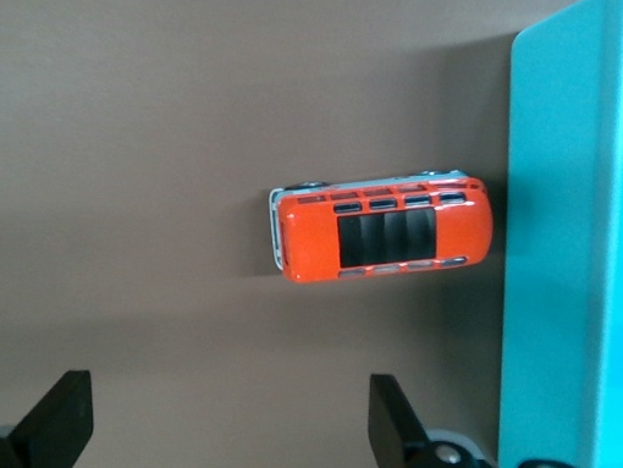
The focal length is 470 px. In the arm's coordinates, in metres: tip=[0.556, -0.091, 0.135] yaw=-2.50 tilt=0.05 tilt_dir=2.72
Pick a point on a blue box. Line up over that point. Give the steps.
Blue box: at (578, 287)
Going straight down, the gripper lands at: (240, 273)
Gap right in the picture ≈ 0.160 m
Gap up in the picture ≈ 0.013 m, after correcting for the viewing angle (in raw pixels, the point is below the landing spot)
Picture right, in the arm's axes = (cos(yaw), sin(yaw)) = (cos(-2.50), sin(-2.50)) = (-0.801, -0.598)
Picture up, in the arm's axes = (-sin(yaw), cos(yaw)) = (0.598, -0.801)
Move = gap right × picture right + gap up × picture up = 0.160 × (-0.801, -0.598) + 0.013 × (0.598, -0.801) = (-0.120, -0.106) m
New position = tip + move = (0.556, -0.091) + (-0.120, -0.106) = (0.436, -0.197) m
Distance to move = √((-0.120)² + (-0.106)²) = 0.160 m
Already lined up (within 0.02 m)? 0.160 ≥ 0.02, so no
